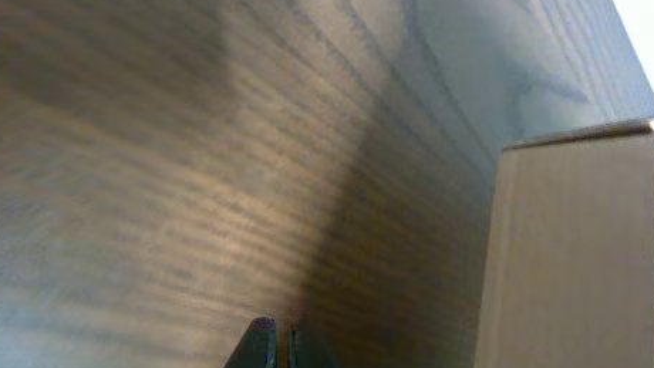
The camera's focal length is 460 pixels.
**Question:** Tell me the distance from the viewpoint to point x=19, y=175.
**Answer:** approximately 10.8 centimeters

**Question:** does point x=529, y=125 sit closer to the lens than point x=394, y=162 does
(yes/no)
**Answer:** no

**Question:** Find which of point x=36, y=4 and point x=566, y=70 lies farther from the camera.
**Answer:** point x=566, y=70

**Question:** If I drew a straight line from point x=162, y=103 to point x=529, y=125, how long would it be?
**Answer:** approximately 22.3 centimeters

